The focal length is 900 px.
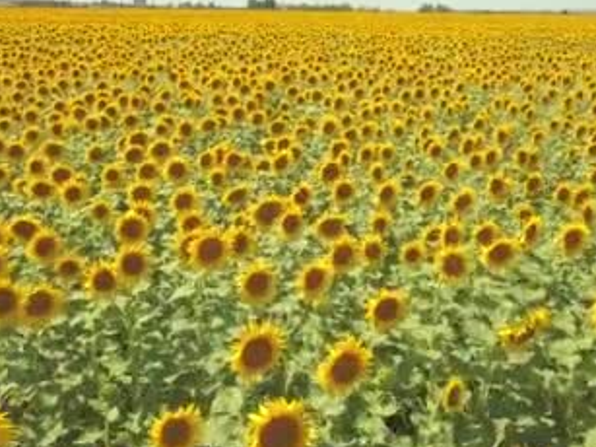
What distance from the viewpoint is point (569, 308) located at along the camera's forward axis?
5985 millimetres

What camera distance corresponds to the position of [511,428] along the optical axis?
4.71m

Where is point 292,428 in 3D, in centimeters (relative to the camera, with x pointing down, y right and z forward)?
(80, -2, 354)

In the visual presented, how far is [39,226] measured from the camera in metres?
6.43

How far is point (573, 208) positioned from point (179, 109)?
834cm

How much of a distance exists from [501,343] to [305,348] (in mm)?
1158

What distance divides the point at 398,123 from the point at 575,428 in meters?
7.43

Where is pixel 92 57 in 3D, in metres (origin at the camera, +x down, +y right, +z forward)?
(-3.97, -4.91, 21.77)

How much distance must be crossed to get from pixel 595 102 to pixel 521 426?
11.3 meters

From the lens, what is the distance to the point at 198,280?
5.89 meters

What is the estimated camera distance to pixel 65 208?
7845 mm

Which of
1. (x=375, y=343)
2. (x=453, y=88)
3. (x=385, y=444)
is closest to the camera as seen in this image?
(x=385, y=444)

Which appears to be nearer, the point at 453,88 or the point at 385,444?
the point at 385,444

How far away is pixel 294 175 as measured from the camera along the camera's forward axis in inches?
394

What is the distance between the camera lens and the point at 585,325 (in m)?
5.60

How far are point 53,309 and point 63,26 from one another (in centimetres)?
3159

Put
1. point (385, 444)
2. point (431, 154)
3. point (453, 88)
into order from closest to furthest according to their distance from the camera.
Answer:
point (385, 444) < point (431, 154) < point (453, 88)

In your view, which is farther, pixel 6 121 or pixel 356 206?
pixel 6 121

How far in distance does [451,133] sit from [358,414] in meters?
7.70

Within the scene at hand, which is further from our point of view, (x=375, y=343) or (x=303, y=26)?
(x=303, y=26)

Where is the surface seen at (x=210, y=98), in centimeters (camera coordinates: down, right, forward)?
(-202, -140, 1460)

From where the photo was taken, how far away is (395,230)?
25.4 ft

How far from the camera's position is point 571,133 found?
1199 cm
